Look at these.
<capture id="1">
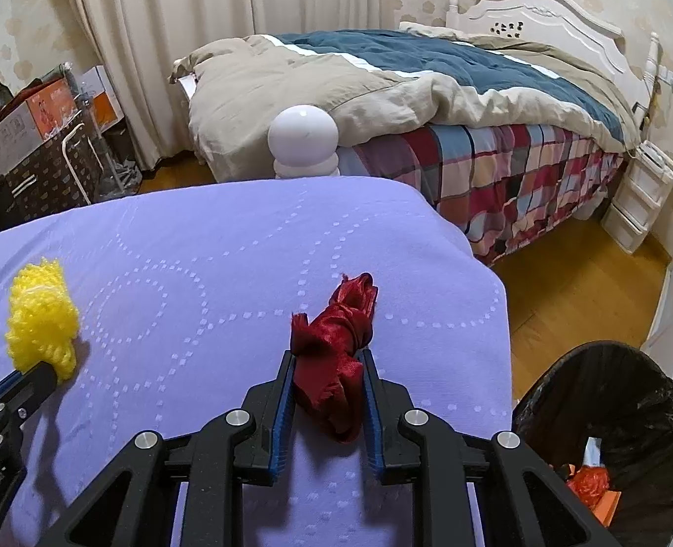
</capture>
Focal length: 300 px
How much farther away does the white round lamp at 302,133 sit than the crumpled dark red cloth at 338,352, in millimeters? Approx. 118 millimeters.
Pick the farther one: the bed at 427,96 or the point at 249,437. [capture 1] The bed at 427,96.
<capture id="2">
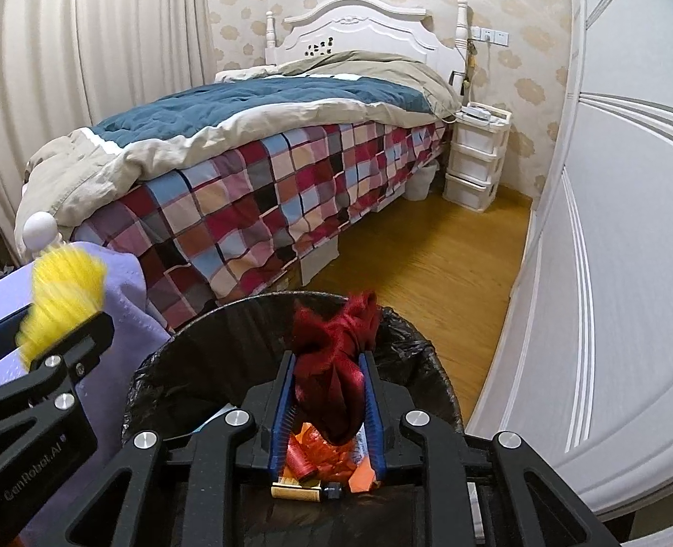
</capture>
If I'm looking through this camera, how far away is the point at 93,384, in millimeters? Approx. 173 millimeters.
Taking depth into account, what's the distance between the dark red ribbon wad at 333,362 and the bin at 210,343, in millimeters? Approx. 218 millimeters.
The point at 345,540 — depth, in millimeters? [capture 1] Approx. 75 millimeters.
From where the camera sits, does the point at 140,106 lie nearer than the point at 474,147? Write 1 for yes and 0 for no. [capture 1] 0
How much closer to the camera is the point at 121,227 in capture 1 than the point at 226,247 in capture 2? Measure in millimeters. 384 millimeters.
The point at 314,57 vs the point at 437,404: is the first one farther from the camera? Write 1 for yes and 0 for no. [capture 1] 1
